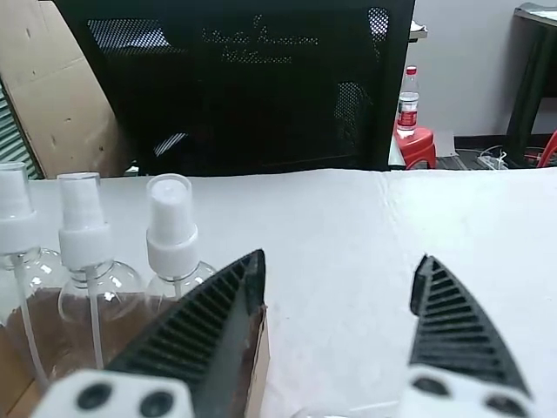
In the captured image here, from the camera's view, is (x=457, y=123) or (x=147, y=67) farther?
(x=457, y=123)

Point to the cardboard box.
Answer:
(258, 367)

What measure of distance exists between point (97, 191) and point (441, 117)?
2098 millimetres

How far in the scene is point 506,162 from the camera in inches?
75.71

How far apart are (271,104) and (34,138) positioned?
33.11 inches

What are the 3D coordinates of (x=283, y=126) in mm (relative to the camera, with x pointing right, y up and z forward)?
(-4, 124, 591)

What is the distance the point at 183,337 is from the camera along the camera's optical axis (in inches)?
3.76

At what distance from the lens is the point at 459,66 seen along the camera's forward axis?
6.204ft

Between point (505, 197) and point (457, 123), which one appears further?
point (457, 123)

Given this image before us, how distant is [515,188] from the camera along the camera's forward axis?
457mm

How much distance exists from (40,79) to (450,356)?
131.2 cm

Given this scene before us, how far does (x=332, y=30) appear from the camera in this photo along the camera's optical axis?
476mm

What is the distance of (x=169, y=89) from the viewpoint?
21.82 inches

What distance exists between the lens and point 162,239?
0.156 meters

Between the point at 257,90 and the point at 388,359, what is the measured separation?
0.408 meters

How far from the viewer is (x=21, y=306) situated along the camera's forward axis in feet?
0.664

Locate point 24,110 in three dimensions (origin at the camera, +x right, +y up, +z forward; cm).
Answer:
(-68.9, 26.2, 103.6)

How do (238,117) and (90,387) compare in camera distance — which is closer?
(90,387)

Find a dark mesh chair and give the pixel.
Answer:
[236, 78]
